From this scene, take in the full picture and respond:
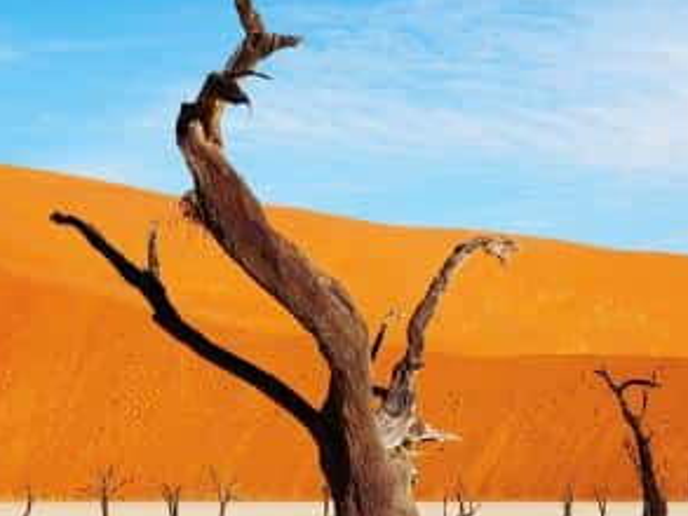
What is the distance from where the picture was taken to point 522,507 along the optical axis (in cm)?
6442

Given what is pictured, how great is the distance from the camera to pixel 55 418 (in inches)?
3147

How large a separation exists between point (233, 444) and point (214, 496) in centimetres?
432

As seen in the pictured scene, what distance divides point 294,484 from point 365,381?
62565 mm

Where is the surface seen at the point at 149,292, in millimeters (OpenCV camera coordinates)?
(-1571, 274, 15499)

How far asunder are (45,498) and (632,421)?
39.9 m

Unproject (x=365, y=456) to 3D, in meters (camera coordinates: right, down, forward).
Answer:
(0.17, 1.55, 15.04)

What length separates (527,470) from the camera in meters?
79.8

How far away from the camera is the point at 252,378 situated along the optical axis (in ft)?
50.6

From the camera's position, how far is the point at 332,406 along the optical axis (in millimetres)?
15028

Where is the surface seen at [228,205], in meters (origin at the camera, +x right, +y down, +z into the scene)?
(-0.90, -0.41, 15.05)

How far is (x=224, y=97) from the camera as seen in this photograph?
1491 cm

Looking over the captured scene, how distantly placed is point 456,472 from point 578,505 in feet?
36.3

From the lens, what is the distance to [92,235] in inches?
613

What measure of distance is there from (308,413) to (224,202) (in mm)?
1793

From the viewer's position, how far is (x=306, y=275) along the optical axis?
1515 cm

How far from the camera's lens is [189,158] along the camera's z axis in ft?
49.5
